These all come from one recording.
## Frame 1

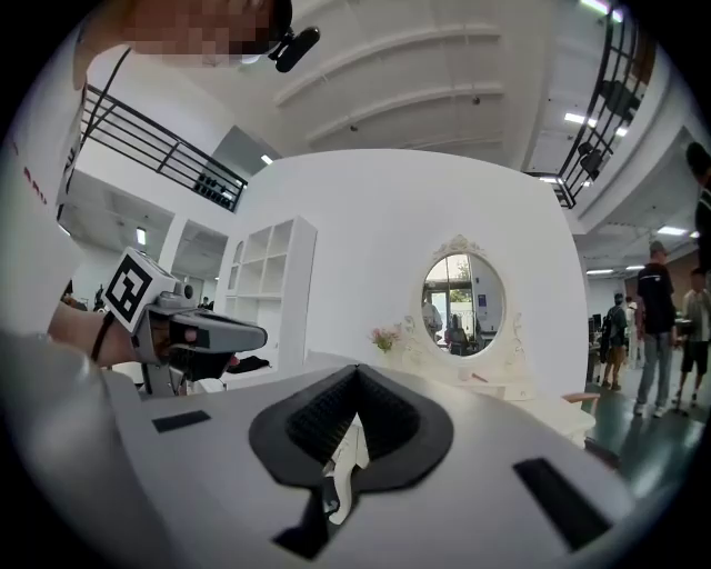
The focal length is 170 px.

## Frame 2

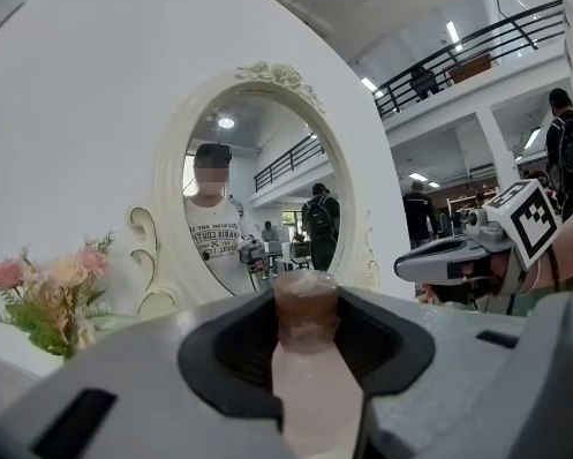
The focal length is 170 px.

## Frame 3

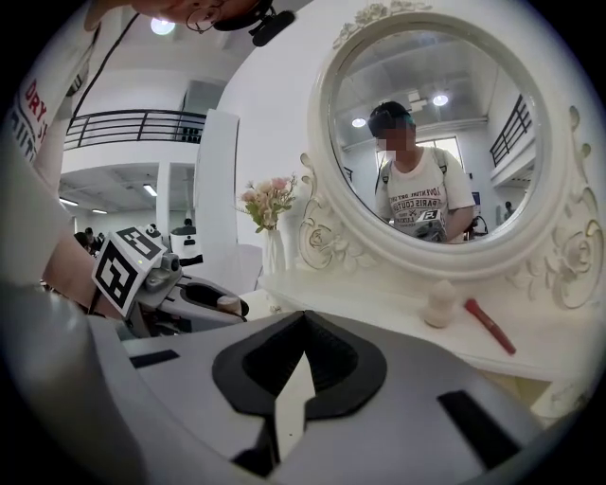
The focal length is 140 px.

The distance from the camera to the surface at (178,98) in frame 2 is 26.0 centimeters.
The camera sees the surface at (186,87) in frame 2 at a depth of 26.8 centimeters.
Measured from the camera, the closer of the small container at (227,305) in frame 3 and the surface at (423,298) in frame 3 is the small container at (227,305) in frame 3.
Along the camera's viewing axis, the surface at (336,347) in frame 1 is 109.1 centimeters out.
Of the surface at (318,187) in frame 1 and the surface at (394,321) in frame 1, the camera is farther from the surface at (318,187) in frame 1.
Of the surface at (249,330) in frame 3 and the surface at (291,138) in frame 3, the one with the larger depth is the surface at (291,138) in frame 3.
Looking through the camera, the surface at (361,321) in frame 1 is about 105.2 centimeters away.
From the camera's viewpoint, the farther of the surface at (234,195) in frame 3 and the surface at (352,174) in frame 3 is the surface at (234,195) in frame 3.
